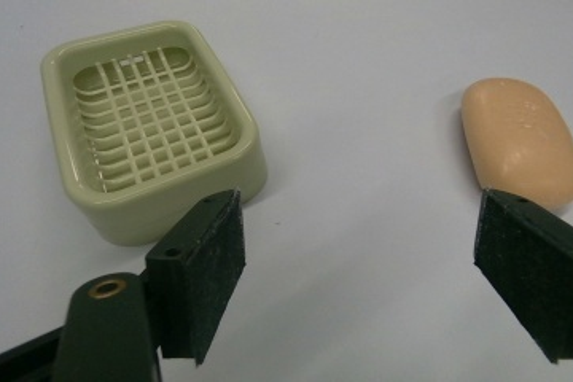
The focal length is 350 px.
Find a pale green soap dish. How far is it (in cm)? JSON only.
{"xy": [153, 123], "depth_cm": 18.0}
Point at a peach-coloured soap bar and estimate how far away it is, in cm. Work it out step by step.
Pixel: (516, 131)
Endpoints: (471, 157), (567, 130)
Size in the image = √((567 − 471)² + (157 − 130)²) = 100 px
Real size ≈ 5.4 cm
Depth = focal length × real size ÷ size in the image = 350 × 5.4 ÷ 100 = 18.9 cm
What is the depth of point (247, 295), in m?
0.150
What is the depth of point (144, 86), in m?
0.195
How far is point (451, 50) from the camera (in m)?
0.261
